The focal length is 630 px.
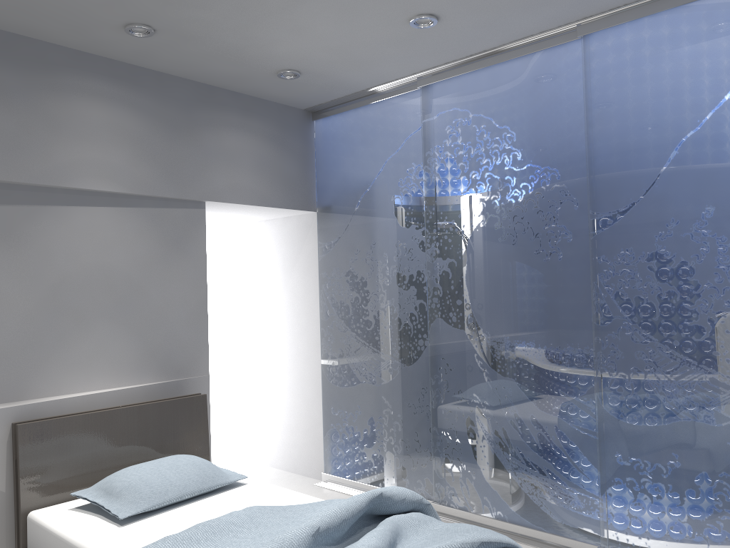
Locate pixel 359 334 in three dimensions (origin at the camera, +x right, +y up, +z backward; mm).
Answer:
(-37, -419, -4398)

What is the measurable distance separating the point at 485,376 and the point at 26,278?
254cm

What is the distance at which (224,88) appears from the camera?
4.12m

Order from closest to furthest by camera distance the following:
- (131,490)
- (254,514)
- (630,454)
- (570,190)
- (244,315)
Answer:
(254,514) → (131,490) → (630,454) → (570,190) → (244,315)

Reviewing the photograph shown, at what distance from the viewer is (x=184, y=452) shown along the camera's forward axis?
359cm

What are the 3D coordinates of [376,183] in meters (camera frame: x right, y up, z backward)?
(0.08, 0.62, -4.28)

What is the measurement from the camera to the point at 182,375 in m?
3.87

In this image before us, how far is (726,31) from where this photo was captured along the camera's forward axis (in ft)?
9.16

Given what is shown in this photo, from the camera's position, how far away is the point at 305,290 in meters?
4.82

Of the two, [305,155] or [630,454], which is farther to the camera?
[305,155]

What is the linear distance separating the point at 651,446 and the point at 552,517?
0.71 metres

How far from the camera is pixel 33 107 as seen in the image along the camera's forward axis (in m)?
3.23

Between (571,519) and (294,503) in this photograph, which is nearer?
(294,503)

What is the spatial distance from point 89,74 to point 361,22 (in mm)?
1529

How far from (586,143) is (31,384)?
3.09 metres

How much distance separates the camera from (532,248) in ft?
11.4

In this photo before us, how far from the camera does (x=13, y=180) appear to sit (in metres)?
3.15

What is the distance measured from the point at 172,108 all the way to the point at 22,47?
87cm

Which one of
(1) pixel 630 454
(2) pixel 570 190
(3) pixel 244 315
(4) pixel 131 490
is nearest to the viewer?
(4) pixel 131 490

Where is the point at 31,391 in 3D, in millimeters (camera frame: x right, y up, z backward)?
(-1705, -600, -3234)

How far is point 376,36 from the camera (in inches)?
132

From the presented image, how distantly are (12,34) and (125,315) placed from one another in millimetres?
1551

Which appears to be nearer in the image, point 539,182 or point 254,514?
point 254,514
